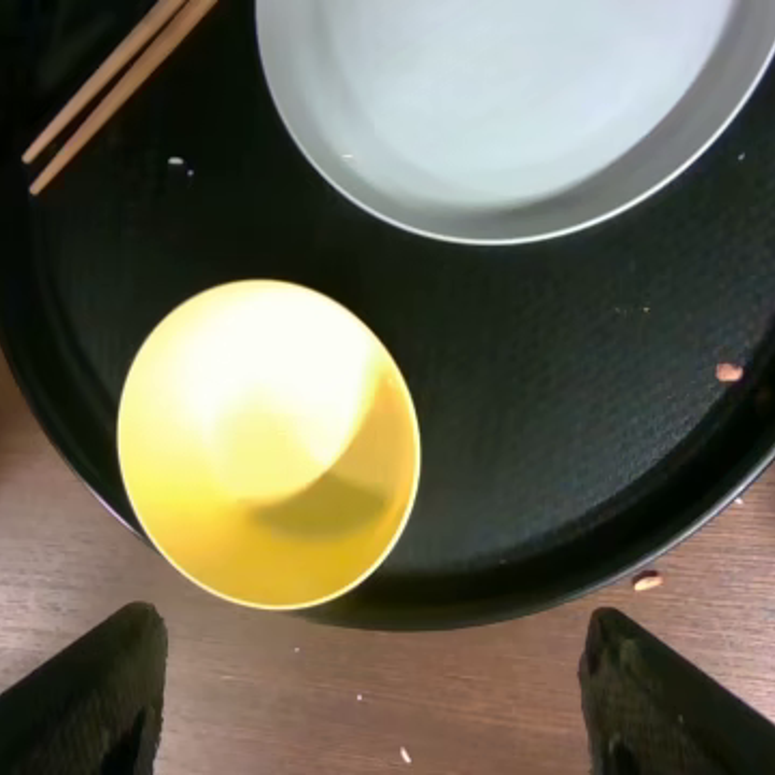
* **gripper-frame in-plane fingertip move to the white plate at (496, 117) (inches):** right: 1.9, up: 2.1
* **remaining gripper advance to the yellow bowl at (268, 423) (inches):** 7.2
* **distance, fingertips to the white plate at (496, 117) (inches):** 8.9
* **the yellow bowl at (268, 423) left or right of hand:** left
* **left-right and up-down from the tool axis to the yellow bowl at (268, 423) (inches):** left: 1.7, down: 2.4
